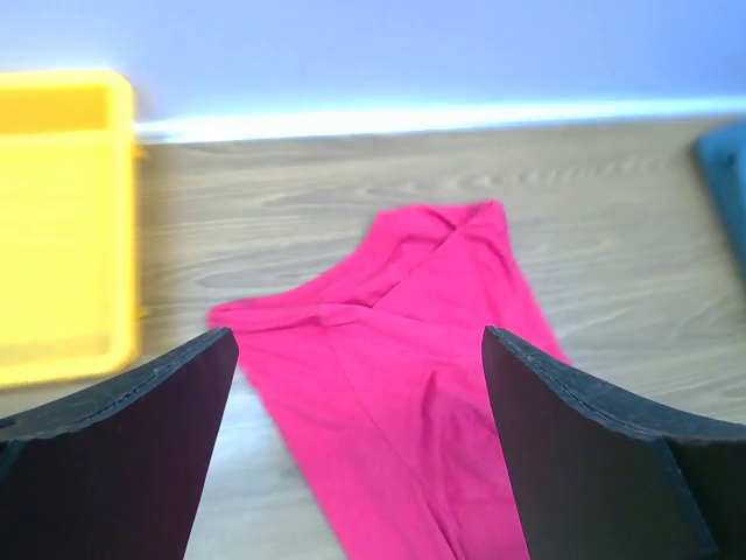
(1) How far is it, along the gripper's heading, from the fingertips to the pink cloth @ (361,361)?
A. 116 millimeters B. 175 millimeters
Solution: A
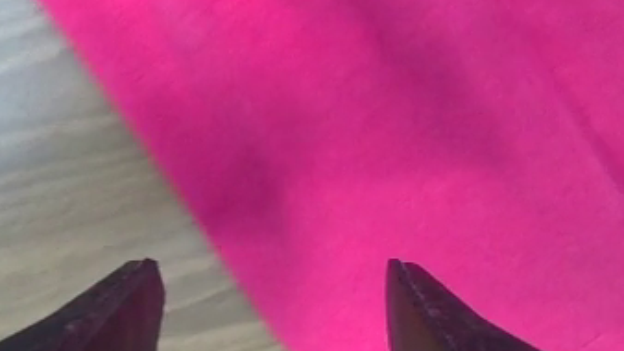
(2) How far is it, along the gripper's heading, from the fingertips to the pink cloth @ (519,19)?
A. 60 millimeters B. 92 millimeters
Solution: A
